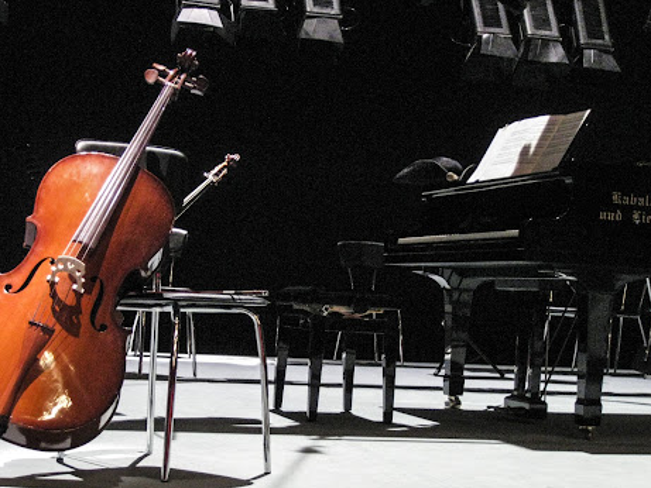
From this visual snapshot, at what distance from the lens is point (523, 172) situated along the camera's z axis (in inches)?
153

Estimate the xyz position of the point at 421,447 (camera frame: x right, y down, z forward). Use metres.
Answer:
(0.32, 0.69, 3.17)

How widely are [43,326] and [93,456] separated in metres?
0.79

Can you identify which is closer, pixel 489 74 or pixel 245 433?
pixel 245 433

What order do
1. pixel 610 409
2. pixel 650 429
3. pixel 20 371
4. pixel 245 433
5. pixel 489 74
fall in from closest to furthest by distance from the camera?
pixel 20 371 → pixel 245 433 → pixel 650 429 → pixel 610 409 → pixel 489 74

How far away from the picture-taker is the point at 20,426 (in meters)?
1.91

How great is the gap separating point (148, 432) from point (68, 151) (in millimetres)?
5286

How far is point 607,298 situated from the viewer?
143 inches

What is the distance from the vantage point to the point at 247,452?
2874 millimetres

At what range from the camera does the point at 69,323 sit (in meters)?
2.00

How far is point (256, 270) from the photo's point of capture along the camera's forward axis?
25.6ft

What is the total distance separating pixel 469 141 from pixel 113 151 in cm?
518

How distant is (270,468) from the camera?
99.9 inches

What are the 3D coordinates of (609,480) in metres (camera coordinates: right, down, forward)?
(0.81, 0.67, 2.69)

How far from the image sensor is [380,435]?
11.3 feet

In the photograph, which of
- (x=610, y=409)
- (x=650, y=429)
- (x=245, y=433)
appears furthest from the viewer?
(x=610, y=409)

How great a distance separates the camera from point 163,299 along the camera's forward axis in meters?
2.19

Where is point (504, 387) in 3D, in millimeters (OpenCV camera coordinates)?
(1157, 925, 6093)

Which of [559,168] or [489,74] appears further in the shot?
[489,74]

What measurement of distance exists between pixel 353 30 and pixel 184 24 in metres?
1.72

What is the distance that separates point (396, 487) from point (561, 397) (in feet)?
11.1

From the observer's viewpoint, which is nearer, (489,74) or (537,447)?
(537,447)

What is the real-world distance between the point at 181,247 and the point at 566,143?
6.68 ft
